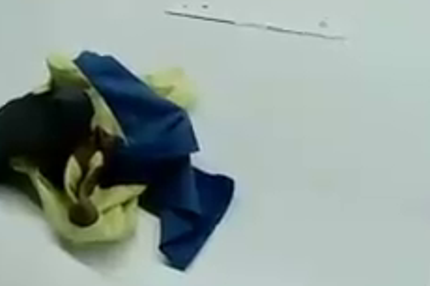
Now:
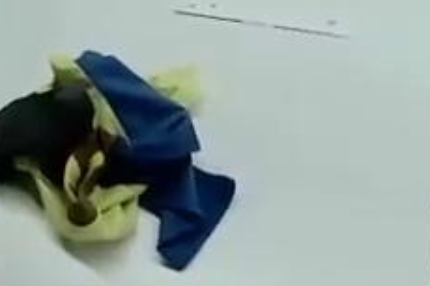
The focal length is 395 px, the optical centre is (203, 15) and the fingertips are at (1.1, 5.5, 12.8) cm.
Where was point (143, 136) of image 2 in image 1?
[142, 136]
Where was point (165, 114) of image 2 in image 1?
[163, 115]
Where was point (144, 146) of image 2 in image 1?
[143, 146]
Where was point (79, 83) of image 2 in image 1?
[77, 83]
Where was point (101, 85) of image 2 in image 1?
[100, 85]
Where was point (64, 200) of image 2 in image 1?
[64, 201]
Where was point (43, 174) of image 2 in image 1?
[42, 175]
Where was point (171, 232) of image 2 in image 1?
[172, 232]
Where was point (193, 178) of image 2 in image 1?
[193, 178]
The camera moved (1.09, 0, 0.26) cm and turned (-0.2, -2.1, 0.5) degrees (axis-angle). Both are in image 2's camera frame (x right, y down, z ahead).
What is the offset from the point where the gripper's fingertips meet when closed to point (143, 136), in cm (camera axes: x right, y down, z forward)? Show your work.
Same point in image 1: (142, 136)
Lens distortion: small
Without the rotation = (142, 136) rotated by (0.2, 2.1, -0.5) degrees = (158, 134)
Shift in x = 158 - 143 = 15 px
Pixels from centre = 158 - 203 = -45 px
Depth = (focal length × move right - pixels from centre × move ahead) / shift = (395 × 1.09 - (-45) × 0.26) / 15 = (430.55 - (-11.7)) / 15 = 442.25 / 15 = 29.5 cm
Right of the camera ≈ -4.7 cm
Down from the camera ≈ 9.4 cm
Offset = (right, down, depth) - fingertips = (-4.7, 9.4, 29.5) - (1.1, 5.5, 12.8) = (-5.8, 3.9, 16.7) cm
Between the fingers? no
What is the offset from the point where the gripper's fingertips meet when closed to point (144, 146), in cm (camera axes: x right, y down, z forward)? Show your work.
Same point in image 1: (143, 146)
Lens distortion: small
Without the rotation = (143, 146) rotated by (0.2, 2.1, -0.5) degrees = (159, 144)
Shift in x = 159 - 144 = 15 px
Pixels from centre = 159 - 203 = -44 px
Depth = (focal length × move right - pixels from centre × move ahead) / shift = (395 × 1.09 - (-44) × 0.26) / 15 = (430.55 - (-11.44)) / 15 = 441.99 / 15 = 29.5 cm
Right of the camera ≈ -4.6 cm
Down from the camera ≈ 10.3 cm
Offset = (right, down, depth) - fingertips = (-4.6, 10.3, 29.5) - (1.1, 5.5, 12.8) = (-5.7, 4.8, 16.7) cm
Between the fingers? no
